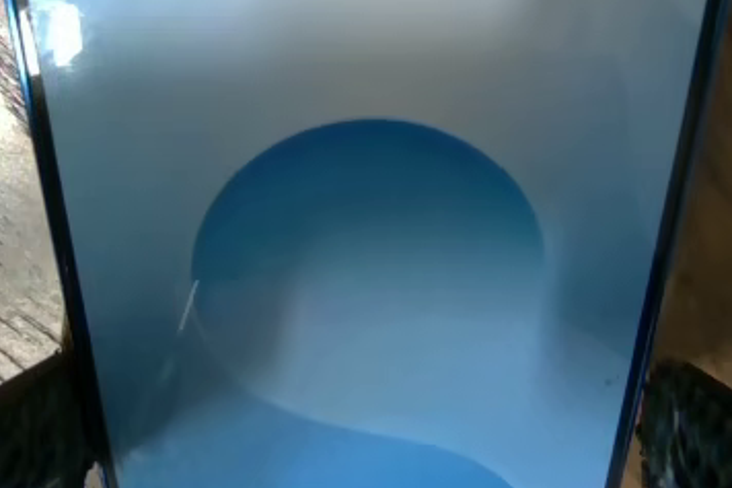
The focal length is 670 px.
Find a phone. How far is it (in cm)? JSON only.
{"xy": [367, 44], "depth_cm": 7.4}
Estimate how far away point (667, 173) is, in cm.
8.4
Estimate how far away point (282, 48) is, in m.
0.074
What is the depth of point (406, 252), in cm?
8.4
